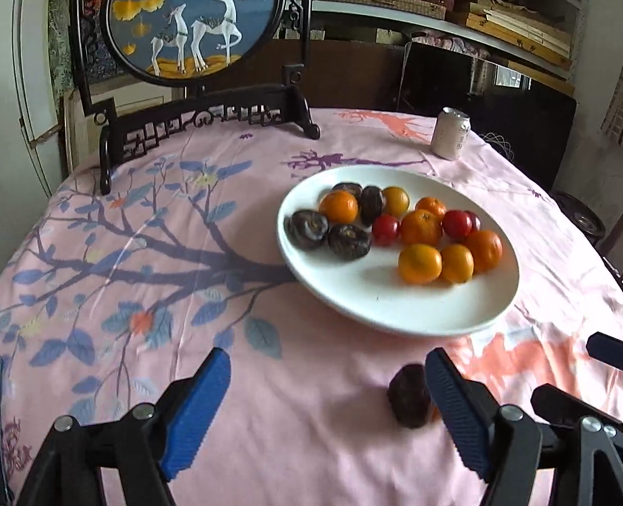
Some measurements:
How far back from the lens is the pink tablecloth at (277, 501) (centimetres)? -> 14.4 cm
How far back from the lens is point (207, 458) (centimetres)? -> 16.1 cm
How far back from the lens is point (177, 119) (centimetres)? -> 46.8 cm
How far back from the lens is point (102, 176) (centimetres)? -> 39.5 cm
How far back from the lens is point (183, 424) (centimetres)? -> 7.2 cm
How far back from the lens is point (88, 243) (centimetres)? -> 31.3 cm
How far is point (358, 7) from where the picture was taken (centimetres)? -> 92.4 cm
